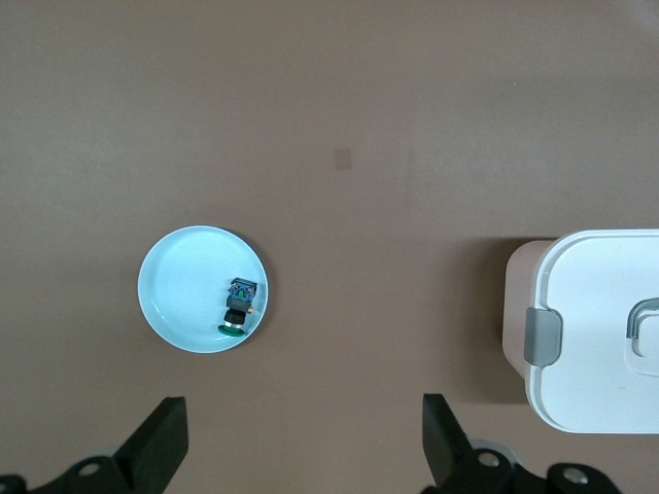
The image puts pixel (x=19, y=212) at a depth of 57 centimetres.
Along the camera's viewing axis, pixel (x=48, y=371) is 59 centimetres out.
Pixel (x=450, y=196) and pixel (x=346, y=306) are 22 centimetres apart.
